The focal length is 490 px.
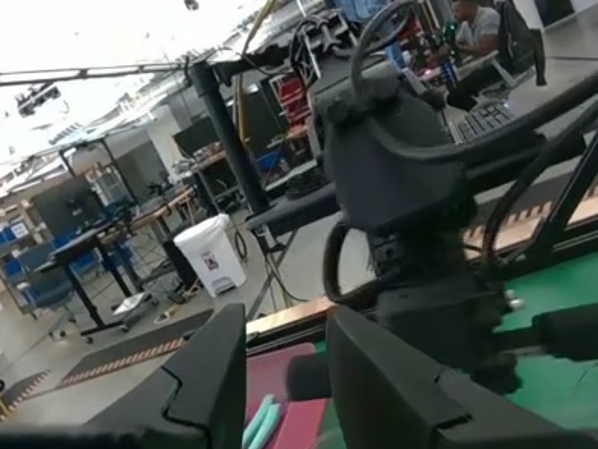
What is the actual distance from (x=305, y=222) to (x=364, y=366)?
3.585 ft

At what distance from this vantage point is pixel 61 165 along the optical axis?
517.7 cm

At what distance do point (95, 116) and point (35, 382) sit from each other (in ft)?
9.309

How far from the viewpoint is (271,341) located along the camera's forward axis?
2.792 feet

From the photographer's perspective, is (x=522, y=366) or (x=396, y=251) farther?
(x=522, y=366)

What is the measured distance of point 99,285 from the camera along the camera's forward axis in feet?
16.284

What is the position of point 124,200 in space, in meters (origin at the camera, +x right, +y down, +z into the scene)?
(-1.893, -0.264, 5.156)

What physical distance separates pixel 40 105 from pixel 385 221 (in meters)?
5.652

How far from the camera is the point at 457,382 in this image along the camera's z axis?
7.2cm

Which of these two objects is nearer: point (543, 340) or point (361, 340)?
point (361, 340)

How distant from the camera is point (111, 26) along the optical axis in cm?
487.4

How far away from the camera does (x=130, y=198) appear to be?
17.051 feet

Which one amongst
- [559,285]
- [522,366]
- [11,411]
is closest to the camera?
[522,366]

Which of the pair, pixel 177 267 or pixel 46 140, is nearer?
pixel 177 267

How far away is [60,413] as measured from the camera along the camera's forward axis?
3.280 meters

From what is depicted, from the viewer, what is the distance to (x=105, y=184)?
5.100 meters

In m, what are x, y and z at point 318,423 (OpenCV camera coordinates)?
(0.022, 0.239, 0.590)

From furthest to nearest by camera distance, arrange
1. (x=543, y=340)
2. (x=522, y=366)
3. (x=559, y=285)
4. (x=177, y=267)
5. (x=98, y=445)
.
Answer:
(x=177, y=267) → (x=559, y=285) → (x=522, y=366) → (x=543, y=340) → (x=98, y=445)

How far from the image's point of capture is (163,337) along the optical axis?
3.793 meters

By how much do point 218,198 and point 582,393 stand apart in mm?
4851

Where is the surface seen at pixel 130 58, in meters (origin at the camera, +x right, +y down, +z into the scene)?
(-1.746, -1.711, 4.957)

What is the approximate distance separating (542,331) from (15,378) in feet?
17.310

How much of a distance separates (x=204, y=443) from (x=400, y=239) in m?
0.248
